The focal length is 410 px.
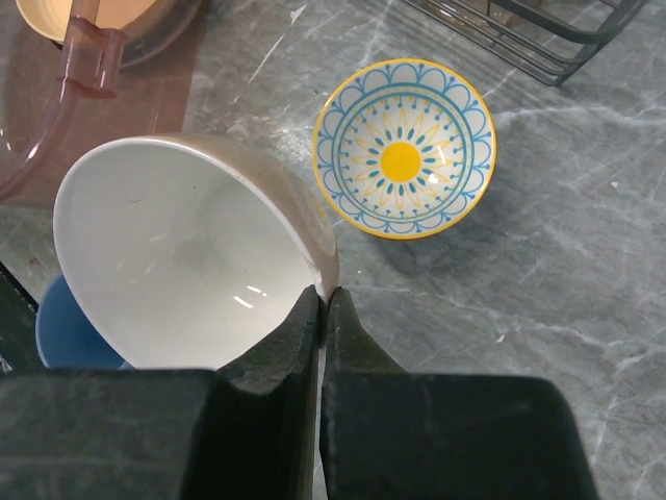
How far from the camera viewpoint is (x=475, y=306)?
33.8 cm

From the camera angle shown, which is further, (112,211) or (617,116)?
(617,116)

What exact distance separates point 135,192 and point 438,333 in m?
0.260

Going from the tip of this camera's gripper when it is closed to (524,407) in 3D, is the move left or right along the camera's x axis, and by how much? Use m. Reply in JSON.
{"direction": "right", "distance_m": 0.020}

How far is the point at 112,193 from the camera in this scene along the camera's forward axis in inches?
6.30

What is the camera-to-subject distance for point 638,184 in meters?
0.320

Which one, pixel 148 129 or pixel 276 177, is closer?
pixel 276 177

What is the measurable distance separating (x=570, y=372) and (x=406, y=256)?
0.513 ft

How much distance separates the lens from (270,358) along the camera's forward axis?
0.083 metres

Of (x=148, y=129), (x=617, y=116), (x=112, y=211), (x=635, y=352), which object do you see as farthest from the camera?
(x=148, y=129)

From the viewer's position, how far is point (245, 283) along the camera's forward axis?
0.651 ft

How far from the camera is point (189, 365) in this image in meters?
0.184

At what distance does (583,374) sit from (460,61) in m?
0.282

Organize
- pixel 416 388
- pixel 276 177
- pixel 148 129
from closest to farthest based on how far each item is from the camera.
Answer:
pixel 416 388 → pixel 276 177 → pixel 148 129

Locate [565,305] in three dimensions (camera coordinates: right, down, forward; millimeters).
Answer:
(178, 46, 322)

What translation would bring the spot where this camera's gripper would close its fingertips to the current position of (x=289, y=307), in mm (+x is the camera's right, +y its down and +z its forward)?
(-18, 9, 40)

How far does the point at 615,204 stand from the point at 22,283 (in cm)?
60.0

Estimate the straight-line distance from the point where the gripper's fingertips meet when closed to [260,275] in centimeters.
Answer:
5.7

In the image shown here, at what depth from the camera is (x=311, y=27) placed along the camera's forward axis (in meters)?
0.407

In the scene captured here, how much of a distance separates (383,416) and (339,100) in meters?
0.277

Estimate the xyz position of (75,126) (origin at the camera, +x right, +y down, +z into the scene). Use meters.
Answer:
(-0.183, -0.084, 0.279)

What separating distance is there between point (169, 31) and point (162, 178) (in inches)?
13.14

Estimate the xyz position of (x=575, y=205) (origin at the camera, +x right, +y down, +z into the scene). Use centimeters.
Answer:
(19.1, -3.4, 32.9)

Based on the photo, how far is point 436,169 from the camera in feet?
1.038

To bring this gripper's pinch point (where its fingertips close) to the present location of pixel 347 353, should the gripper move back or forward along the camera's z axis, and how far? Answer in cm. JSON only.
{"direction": "back", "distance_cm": 6.3}

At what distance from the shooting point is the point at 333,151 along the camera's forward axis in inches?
11.83

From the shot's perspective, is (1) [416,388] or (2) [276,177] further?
(2) [276,177]
